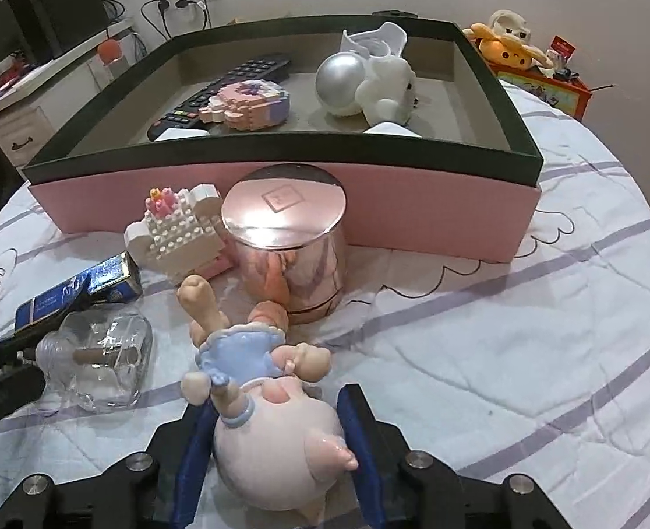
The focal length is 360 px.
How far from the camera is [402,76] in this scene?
0.20 metres

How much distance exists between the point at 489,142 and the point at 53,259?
277mm

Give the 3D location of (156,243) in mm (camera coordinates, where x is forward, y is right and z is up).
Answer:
(131, -66, 9)

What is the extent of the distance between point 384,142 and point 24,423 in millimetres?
206

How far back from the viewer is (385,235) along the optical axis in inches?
6.41

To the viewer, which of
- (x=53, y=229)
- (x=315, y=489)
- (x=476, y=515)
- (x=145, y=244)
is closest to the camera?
(x=476, y=515)

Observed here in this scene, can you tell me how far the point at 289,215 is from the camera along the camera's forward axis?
0.12m

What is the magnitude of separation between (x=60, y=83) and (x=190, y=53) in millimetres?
802

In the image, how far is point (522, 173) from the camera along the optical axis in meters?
0.12

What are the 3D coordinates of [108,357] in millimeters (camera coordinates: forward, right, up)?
(125, -88, -37)

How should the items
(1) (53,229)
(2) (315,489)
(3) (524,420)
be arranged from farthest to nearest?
(1) (53,229) → (3) (524,420) → (2) (315,489)

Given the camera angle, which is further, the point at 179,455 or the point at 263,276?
the point at 263,276

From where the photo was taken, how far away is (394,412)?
0.392ft

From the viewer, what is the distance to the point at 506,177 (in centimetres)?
12.8

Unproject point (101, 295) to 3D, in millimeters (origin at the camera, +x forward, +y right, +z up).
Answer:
(149, -107, -13)

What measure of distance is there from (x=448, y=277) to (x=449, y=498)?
10.8 centimetres

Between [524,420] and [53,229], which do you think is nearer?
[524,420]

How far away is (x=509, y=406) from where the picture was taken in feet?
0.38

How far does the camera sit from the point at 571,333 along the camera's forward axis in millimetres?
133

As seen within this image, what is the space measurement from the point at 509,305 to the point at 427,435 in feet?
0.23

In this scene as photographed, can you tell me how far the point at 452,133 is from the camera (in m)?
0.23

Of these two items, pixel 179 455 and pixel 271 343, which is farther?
pixel 271 343

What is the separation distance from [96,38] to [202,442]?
1.28 metres
